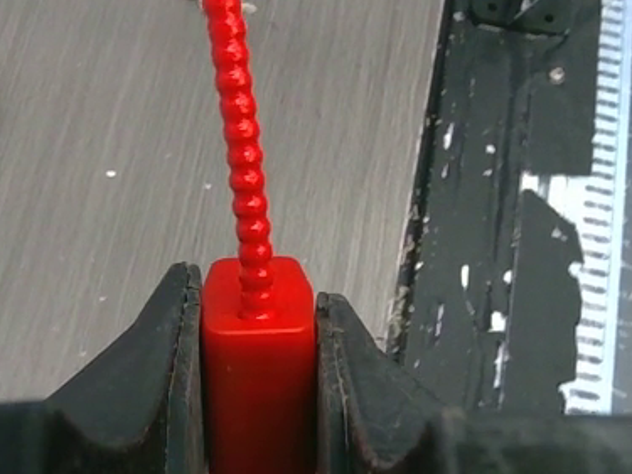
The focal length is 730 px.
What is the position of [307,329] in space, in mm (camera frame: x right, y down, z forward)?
(-1, 14, 111)

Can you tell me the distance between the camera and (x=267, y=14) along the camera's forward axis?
1.642 ft

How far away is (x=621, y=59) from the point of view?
51.0 centimetres

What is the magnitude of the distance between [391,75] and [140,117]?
0.562 feet

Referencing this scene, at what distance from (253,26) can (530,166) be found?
0.685 feet

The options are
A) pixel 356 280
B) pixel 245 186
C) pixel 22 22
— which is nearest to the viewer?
pixel 245 186

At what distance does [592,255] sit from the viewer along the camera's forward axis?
1.536 ft

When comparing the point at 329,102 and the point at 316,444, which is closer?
the point at 316,444

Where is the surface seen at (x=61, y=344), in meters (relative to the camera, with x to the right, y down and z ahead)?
(-0.151, 0.064, 0.427)

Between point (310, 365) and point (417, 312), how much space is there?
343 mm

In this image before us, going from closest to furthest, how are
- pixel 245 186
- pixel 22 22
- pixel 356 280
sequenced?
1. pixel 245 186
2. pixel 356 280
3. pixel 22 22

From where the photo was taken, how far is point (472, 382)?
0.439 meters

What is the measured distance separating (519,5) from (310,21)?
145 mm

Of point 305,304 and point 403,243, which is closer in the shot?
point 305,304

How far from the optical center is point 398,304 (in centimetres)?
45.5

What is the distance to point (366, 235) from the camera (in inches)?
18.20

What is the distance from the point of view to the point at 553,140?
1.596 ft

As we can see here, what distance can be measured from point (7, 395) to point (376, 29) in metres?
0.335

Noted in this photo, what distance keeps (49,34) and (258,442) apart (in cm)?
43.9

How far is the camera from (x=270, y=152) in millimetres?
472

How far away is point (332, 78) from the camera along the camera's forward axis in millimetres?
491

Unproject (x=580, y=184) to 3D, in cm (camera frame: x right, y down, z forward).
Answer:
(17.2, -3.4, 48.1)
